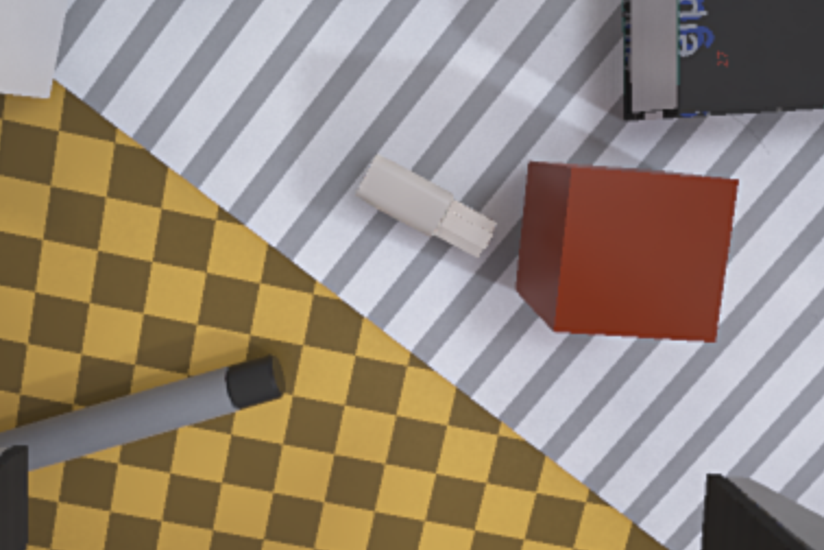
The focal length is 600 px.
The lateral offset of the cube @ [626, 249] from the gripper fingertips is 61 mm right.
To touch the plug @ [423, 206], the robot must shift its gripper 14 mm right, 38 mm up and 89 mm forward.
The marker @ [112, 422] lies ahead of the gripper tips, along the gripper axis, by 92 mm.
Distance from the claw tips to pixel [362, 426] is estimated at 112 mm.
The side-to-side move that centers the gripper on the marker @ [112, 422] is 78 mm left.
